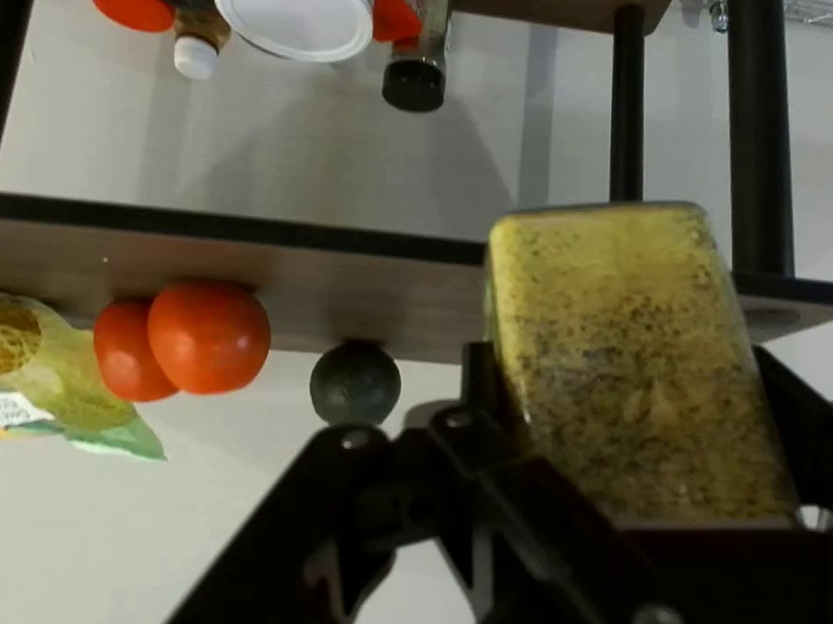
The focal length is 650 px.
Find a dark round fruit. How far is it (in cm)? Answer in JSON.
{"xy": [355, 384], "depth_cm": 46.6}
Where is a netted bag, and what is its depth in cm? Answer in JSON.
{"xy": [21, 357], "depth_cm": 38.9}
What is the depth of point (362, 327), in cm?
43.0
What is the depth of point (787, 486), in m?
0.131
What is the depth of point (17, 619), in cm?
60.7
